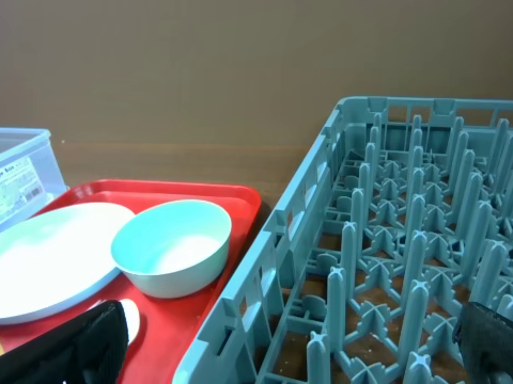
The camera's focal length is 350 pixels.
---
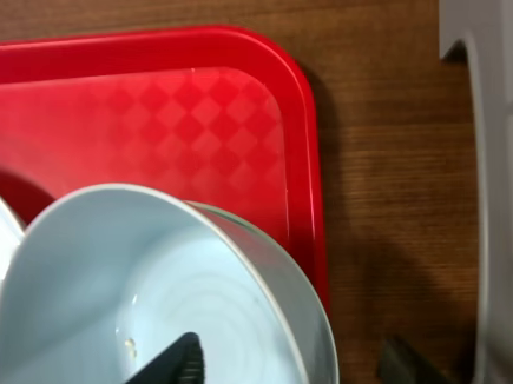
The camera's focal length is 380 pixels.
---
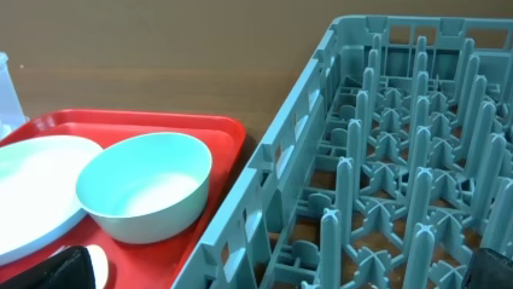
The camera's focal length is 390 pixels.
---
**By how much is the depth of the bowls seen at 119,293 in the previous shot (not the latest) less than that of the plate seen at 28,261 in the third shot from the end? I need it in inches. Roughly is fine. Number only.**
9

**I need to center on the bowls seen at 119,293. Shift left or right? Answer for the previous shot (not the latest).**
left

